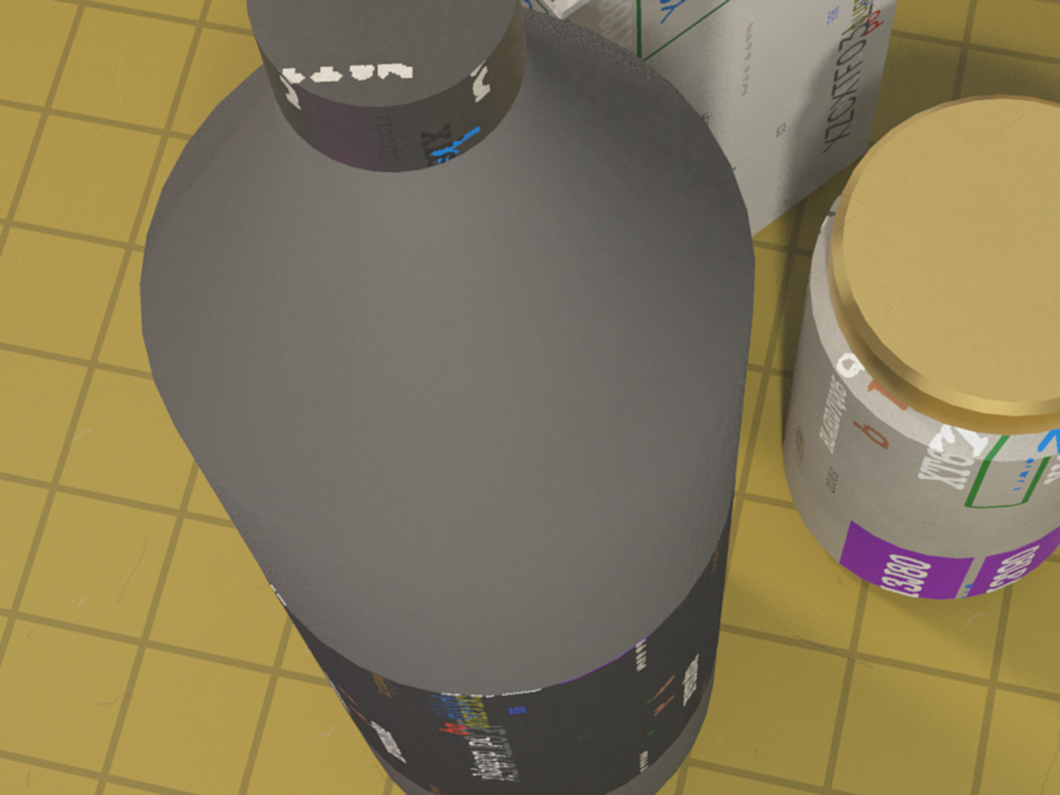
The camera depth at the bottle at 468,380 is 27.9 centimeters.
Between the spot at 338,441 and the spot at 730,522, the nearer to the camera turns out to be the spot at 338,441.
The difference in camera distance, the spot at 727,484 minus the spot at 527,200, is 9.1 centimeters.
The z-distance from the camera to the spot at 1018,336 is 41.9 centimeters.
The photo places the spot at 950,344 at a depth of 41.9 centimeters.
The range from the camera to the spot at 472,614 is 32.3 centimeters.
